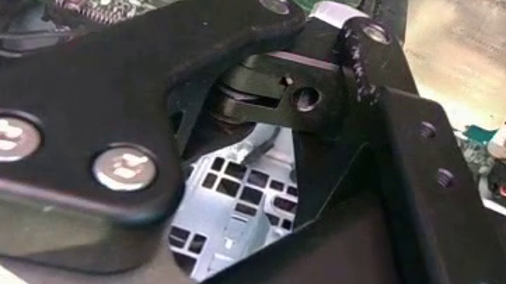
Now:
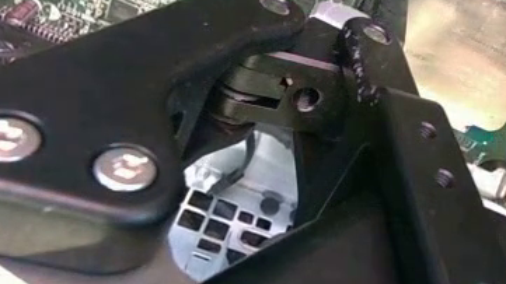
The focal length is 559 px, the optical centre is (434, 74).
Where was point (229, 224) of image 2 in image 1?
[262, 191]
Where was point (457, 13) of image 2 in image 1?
moved
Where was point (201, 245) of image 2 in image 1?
[238, 208]
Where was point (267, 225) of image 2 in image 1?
[296, 193]
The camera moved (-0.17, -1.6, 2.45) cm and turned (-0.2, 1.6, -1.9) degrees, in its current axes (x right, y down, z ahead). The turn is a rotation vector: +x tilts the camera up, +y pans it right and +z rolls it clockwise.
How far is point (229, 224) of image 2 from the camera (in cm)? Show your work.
Match in image 1: (262, 191)
Lens distortion: small
Corrected for the turn = (262, 191) rotated by (0.2, -1.6, 1.9) degrees = (241, 184)
Shift in y = 184 − 224 = -40 px
Pixels from centre = 184 − 74 = 110 px
Depth = (focal length × move down − pixels from centre × move ahead) ÷ shift = (559 × (-1.6) − 110 × 2.45) ÷ (-40) = (-894.4 − 269.5) ÷ (-40) = -1163.9 ÷ (-40) = 29.1 cm
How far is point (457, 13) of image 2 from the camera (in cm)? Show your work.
Match in image 1: it moved, so can't triangulate
Depth by eye ≈ 13.9 cm
